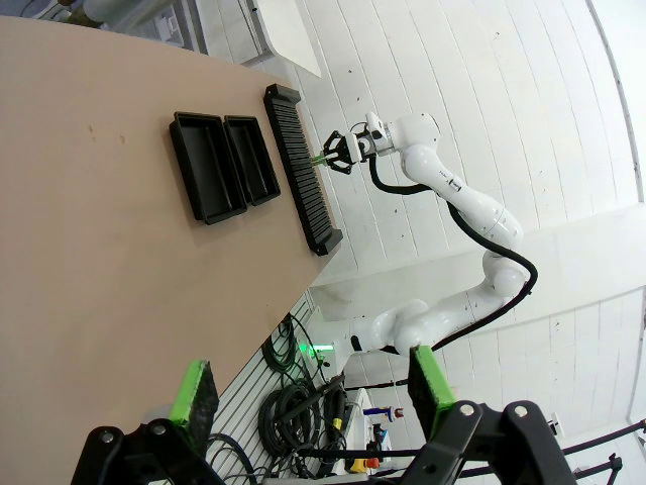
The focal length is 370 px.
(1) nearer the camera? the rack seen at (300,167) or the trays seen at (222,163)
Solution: The trays is closer to the camera.
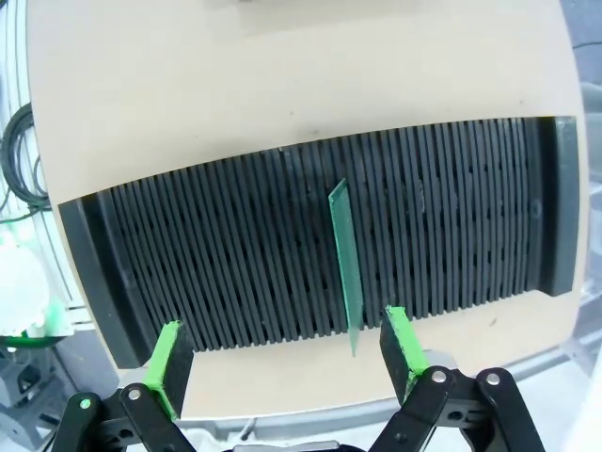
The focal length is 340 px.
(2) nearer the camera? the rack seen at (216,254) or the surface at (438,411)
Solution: The surface at (438,411) is closer to the camera.
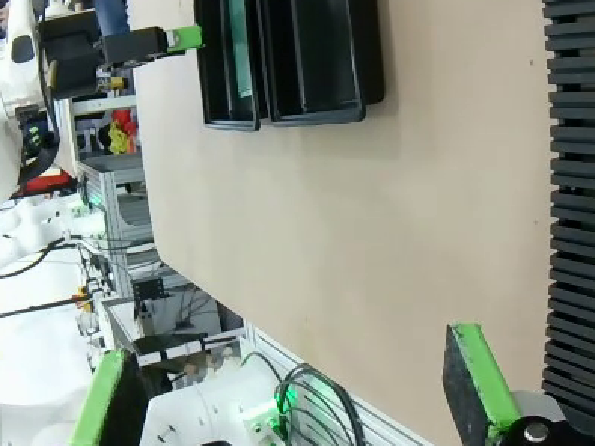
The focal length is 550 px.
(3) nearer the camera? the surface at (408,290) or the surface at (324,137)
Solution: The surface at (408,290) is closer to the camera.
